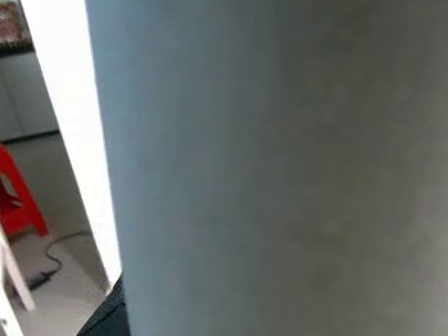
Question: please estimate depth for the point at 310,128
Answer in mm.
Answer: ~47 mm

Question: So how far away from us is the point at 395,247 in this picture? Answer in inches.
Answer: ~1.9 in

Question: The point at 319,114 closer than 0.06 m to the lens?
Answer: Yes

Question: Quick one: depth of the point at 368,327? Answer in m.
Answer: ~0.052 m

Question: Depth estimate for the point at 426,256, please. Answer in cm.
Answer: ~5.0 cm

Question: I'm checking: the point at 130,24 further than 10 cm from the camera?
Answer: No

